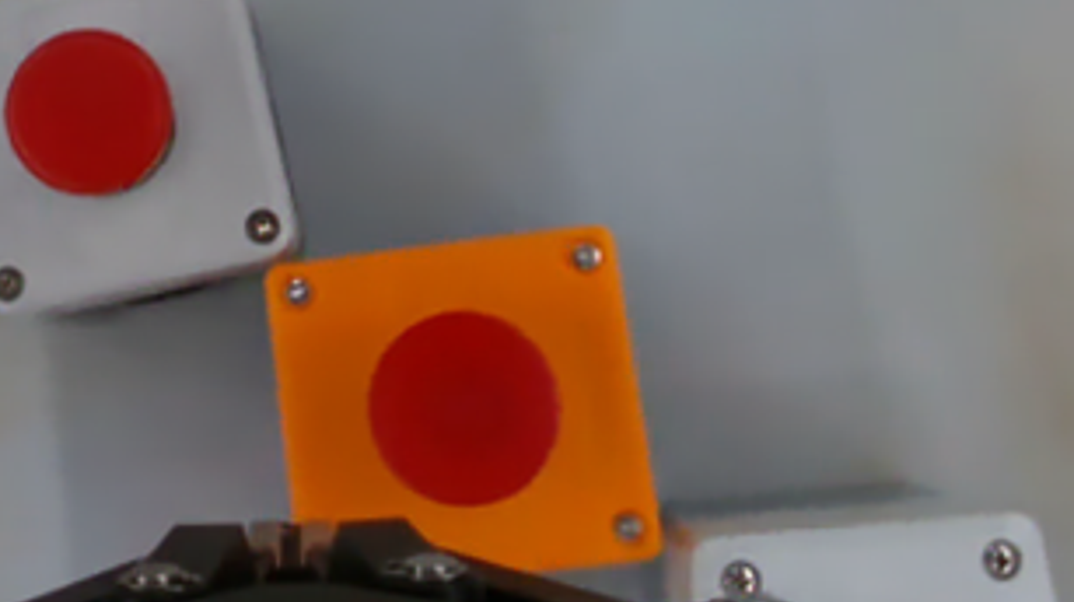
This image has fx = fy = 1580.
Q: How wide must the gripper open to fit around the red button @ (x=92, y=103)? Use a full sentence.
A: The red button @ (x=92, y=103) has a width of 1.4 inches.
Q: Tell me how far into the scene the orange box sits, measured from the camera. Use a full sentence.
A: Along the camera's viewing axis, the orange box is 12.9 inches out.
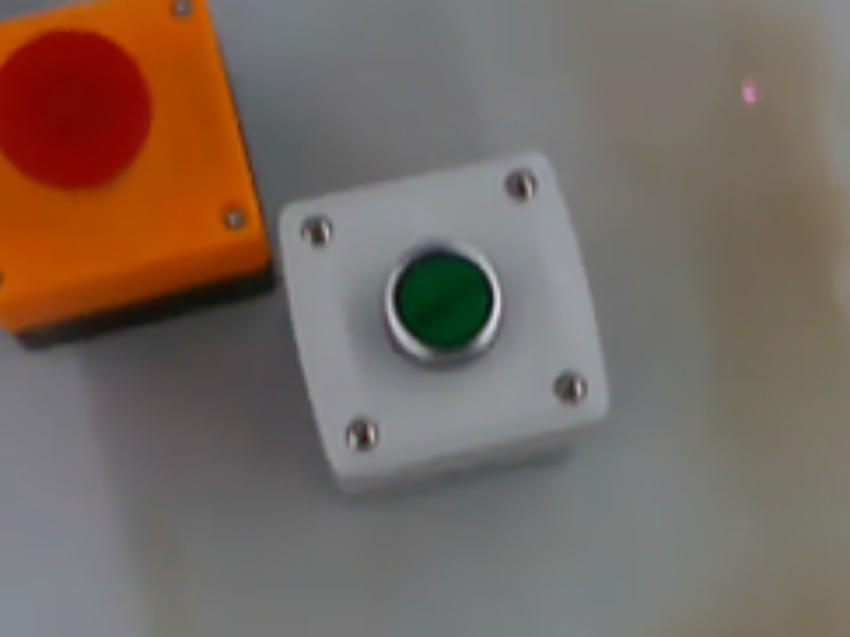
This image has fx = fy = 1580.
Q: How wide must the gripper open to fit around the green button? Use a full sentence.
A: The green button has a width of 1.0 inches.
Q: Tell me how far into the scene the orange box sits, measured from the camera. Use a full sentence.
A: Along the camera's viewing axis, the orange box is 15.3 inches out.
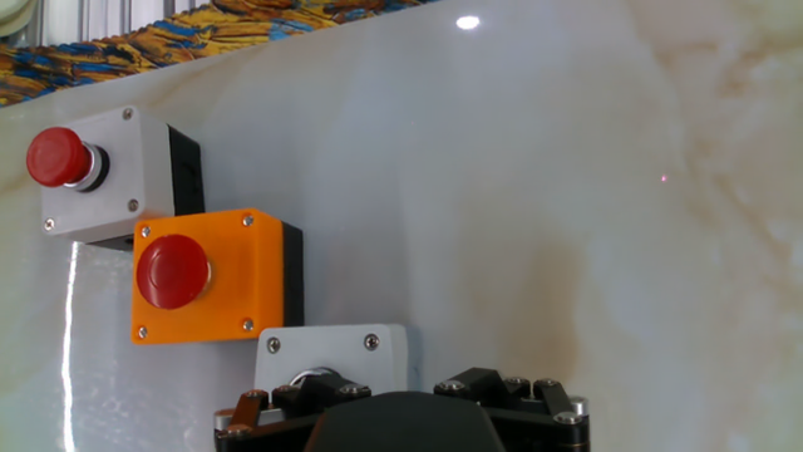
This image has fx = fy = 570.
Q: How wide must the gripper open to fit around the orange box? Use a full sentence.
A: The orange box has a width of 3.9 inches.
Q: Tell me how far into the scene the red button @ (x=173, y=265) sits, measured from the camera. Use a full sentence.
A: Along the camera's viewing axis, the red button @ (x=173, y=265) is 11.9 inches out.
